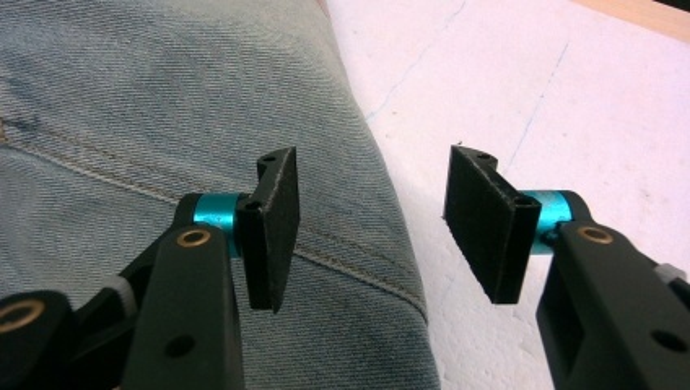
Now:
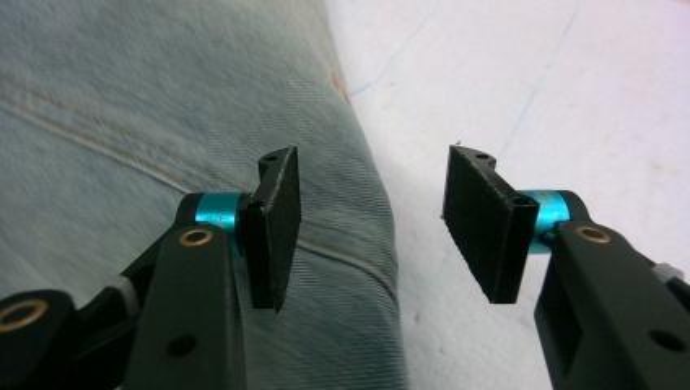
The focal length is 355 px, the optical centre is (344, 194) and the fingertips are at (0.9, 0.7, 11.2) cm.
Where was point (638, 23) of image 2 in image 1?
[625, 56]
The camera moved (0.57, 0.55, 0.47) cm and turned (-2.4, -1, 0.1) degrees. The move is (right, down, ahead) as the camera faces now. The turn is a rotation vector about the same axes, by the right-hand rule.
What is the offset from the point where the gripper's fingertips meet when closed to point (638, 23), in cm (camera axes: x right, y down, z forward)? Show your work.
Same point in image 1: (625, 56)
Lens distortion: small
Corrected for the turn = (625, 56) rotated by (2.4, 1, -0.1) degrees = (640, 36)
Shift in y = 36 - 23 = 13 px
Pixels from centre = 36 - 194 = -158 px
Depth = (focal length * move down - pixels from centre * move ahead) / shift = (355 * 0.55 - (-158) * 0.47) / 13 = (195.25 - (-74.26)) / 13 = 269.51 / 13 = 20.7 cm
Right of the camera ≈ 17.3 cm
Down from the camera ≈ -10.1 cm
Offset = (right, down, depth) - fingertips = (17.3, -10.1, 20.7) - (0.9, 0.7, 11.2) = (16.4, -10.8, 9.5) cm
Between the fingers? no
